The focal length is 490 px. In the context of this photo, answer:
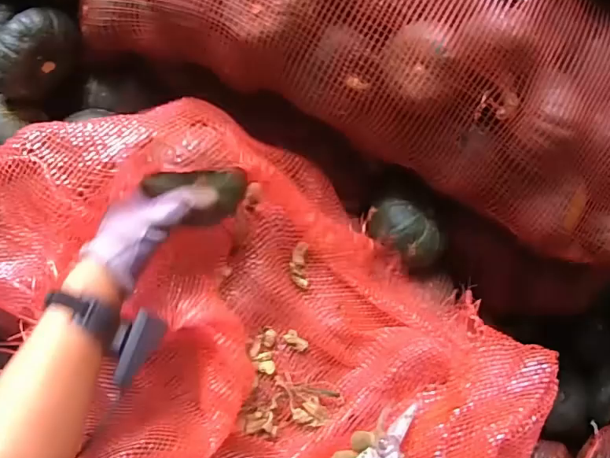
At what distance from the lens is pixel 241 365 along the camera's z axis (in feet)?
1.457

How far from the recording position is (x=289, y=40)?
1.421ft

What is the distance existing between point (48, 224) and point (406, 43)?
37.9 centimetres

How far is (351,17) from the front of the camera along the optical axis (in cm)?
42.1

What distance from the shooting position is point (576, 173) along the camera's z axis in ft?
1.432

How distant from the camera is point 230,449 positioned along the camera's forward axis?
0.499m

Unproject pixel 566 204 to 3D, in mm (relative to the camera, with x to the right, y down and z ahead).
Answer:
(277, -22, 452)

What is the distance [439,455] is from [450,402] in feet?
0.179

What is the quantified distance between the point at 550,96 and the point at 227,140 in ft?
1.051

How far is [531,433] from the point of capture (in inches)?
16.11

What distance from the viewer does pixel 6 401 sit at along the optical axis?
0.947 feet

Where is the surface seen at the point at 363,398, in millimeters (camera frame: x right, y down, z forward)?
(67, 178, 491)

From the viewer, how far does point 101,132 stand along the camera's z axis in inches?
15.49

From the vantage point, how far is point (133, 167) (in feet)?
1.344

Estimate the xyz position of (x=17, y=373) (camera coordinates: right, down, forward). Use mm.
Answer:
(-212, 114, 308)

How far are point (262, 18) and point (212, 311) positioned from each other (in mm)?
276
